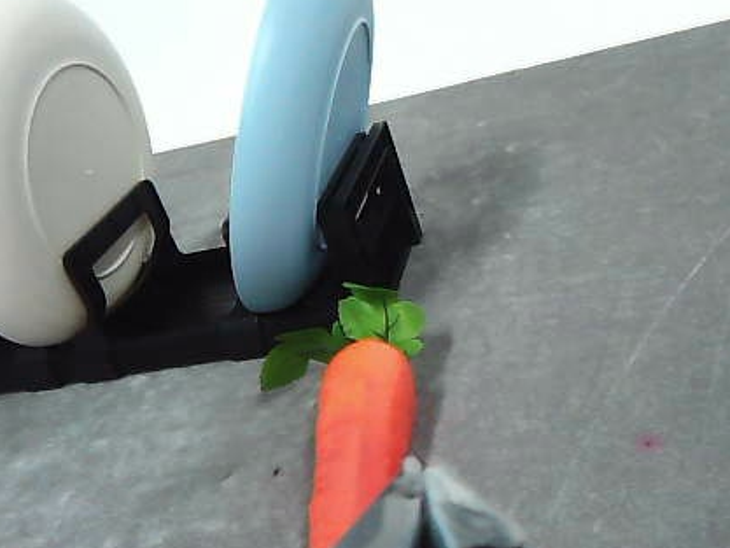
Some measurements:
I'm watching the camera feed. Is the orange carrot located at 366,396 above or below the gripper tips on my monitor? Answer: In the image, the orange carrot located at 366,396 is above the gripper tips.
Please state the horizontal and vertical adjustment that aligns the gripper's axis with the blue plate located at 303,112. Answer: The gripper should go 2.0 inches left and 1.5 inches up.
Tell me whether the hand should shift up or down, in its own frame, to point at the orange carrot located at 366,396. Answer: It's down.
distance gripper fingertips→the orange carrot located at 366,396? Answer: approx 7.1 inches
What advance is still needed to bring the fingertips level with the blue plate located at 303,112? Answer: Approximately 9.1 inches.
